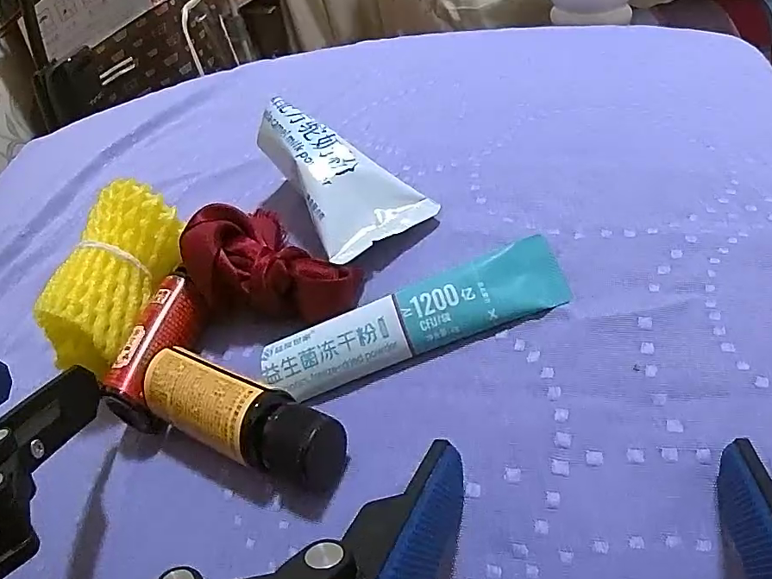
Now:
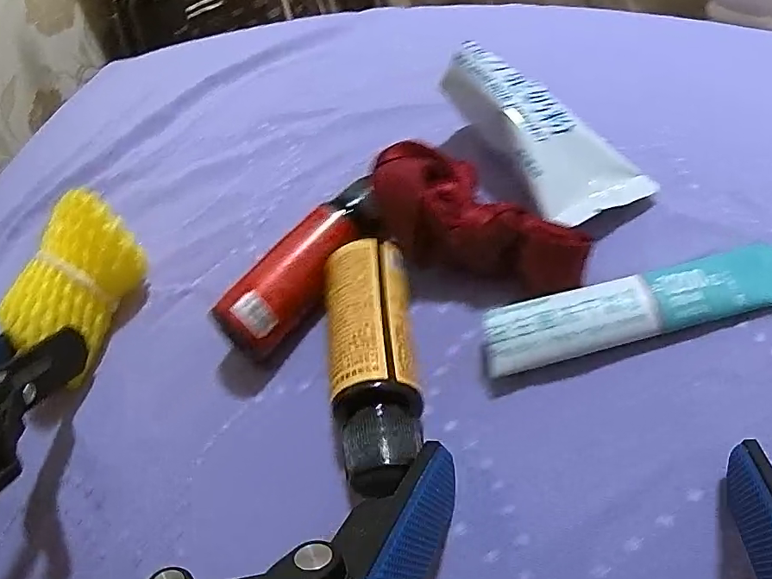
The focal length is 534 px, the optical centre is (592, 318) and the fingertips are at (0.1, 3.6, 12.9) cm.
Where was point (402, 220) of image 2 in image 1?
[203, 278]
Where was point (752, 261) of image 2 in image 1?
[510, 270]
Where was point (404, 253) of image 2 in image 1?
[209, 307]
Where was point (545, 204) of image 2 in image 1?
[326, 244]
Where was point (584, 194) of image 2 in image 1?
[362, 228]
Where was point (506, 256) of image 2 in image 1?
[288, 299]
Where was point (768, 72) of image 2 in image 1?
[601, 68]
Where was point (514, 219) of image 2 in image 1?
[287, 265]
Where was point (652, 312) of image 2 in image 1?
[403, 338]
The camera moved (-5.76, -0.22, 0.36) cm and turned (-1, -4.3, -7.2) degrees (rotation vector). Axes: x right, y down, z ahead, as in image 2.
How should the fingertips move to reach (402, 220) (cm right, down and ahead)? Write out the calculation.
Match in image 1: (203, 278)
Lens distortion: too large to triangulate
Estimated depth ≈ 14.3 cm
Right of the camera ≈ -5.4 cm
Down from the camera ≈ -2.8 cm
Offset = (right, down, depth) − fingertips = (-5.4, -2.8, 14.3) − (0.1, 3.6, 12.9) = (-5.5, -6.4, 1.4) cm
Would the fingertips close on that exact spot? no
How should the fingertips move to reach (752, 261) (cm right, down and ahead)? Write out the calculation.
Match in image 1: (510, 270)
Lens distortion: small
Corrected for the turn = (510, 270) rotated by (1, 4.3, 7.2) degrees = (558, 254)
Parallax in x = 558 − 752 = -194 px
Pixels from centre = 558 − 592 = -34 px
Depth = (focal length × move right − pixels from centre × move ahead) ÷ parallax = (534 × (-5.76) − (-34) × 0.36) ÷ (-194) = (-3075.84 − (-12.24)) ÷ (-194) = -3063.6 ÷ (-194) = 15.8 cm
Right of the camera ≈ 4.9 cm
Down from the camera ≈ -1.7 cm
Offset = (right, down, depth) − fingertips = (4.9, -1.7, 15.8) − (0.1, 3.6, 12.9) = (4.8, -5.3, 2.9) cm
Would the fingertips close on that exact spot? no
